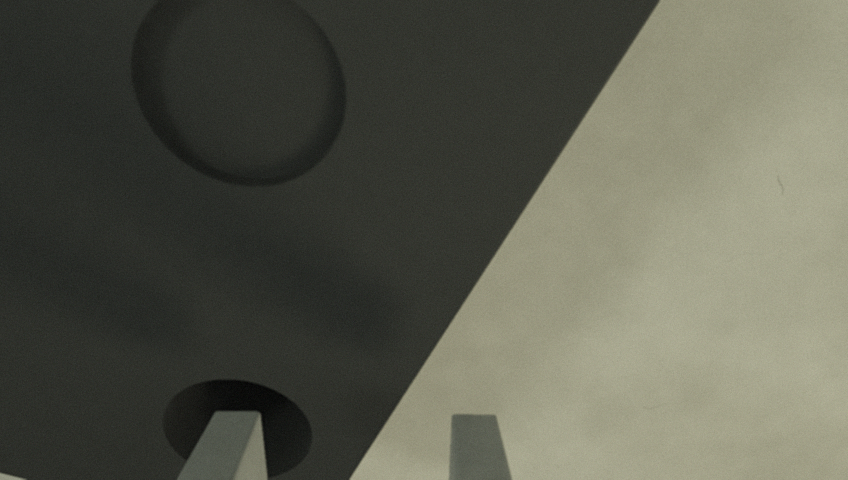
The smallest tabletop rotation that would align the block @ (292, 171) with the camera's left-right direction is 64 deg.
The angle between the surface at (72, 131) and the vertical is 90 deg.
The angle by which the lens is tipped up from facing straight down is 31 deg.
